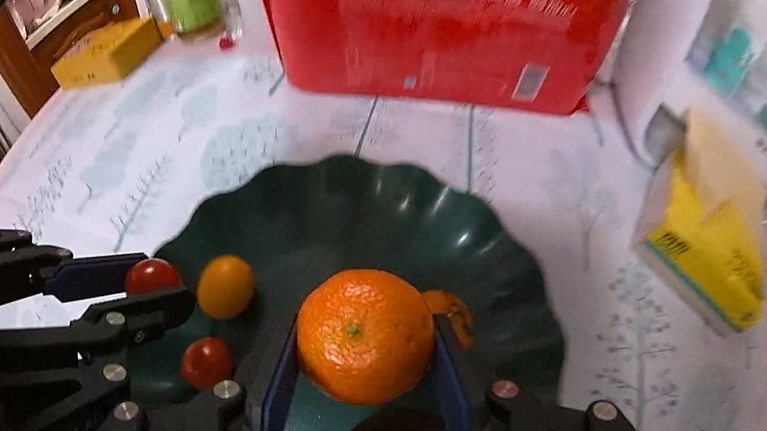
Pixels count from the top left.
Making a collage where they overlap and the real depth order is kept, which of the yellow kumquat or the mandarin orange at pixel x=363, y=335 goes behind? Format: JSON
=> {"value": "the yellow kumquat"}
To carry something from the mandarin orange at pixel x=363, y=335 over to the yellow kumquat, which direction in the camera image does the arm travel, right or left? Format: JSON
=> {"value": "left"}
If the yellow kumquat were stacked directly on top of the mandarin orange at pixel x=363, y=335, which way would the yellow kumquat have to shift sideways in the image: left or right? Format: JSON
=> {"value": "right"}
